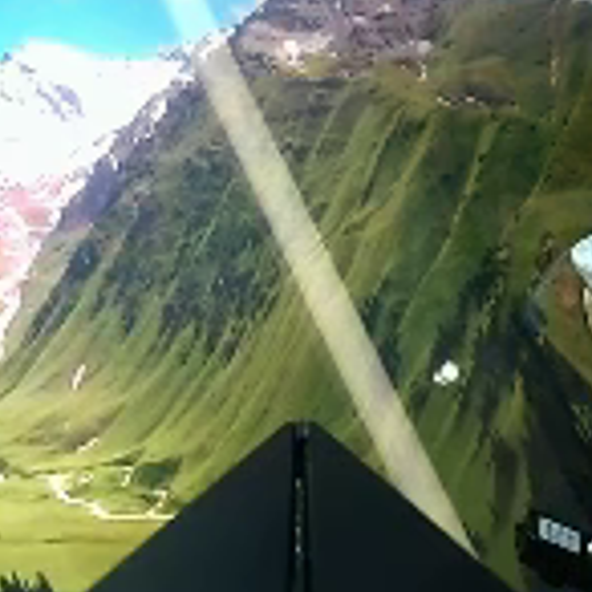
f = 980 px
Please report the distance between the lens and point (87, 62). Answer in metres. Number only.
0.661
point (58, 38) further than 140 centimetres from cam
No.
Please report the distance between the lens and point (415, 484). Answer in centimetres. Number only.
67.3
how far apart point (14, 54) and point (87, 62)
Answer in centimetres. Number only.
5.0
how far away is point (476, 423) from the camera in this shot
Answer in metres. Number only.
0.724
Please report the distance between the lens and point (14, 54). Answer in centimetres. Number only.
63.3
